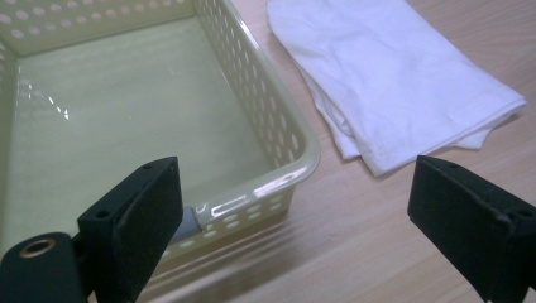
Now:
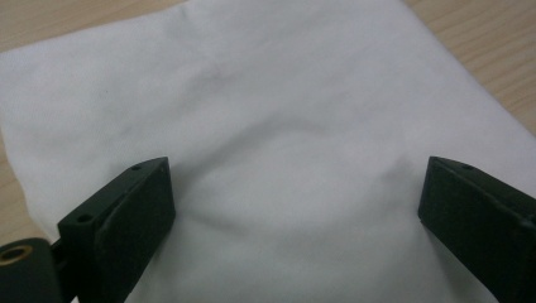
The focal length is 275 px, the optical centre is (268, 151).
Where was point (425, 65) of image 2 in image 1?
[414, 21]
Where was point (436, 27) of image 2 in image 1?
[419, 14]
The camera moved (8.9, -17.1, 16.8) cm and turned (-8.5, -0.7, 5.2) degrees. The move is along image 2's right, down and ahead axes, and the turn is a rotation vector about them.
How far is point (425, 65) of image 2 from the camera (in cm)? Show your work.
Match in image 1: (414, 21)
Lens distortion: small
Without the rotation = (414, 21) rotated by (8.5, 0.7, -5.2) degrees = (416, -49)
Parallax in y = -49 - 65 = -114 px
Pixels from centre = -49 - 151 = -200 px
Depth = (focal length * move down - pixels from centre * move ahead) / parallax = (275 * (-17.1) - (-200) * 16.8) / (-114) = (-4702.5 - (-3360)) / (-114) = -1342.5 / (-114) = 11.8 cm
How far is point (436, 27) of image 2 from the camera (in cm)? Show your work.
Match in image 1: (419, 14)
Lens distortion: small
Without the rotation = (419, 14) rotated by (8.5, 0.7, -5.2) degrees = (422, -58)
Parallax in y = -58 - 27 = -85 px
Pixels from centre = -58 - 151 = -209 px
Depth = (focal length * move down - pixels from centre * move ahead) / parallax = (275 * (-17.1) - (-209) * 16.8) / (-85) = (-4702.5 - (-3511.2)) / (-85) = -1191.3 / (-85) = 14.0 cm
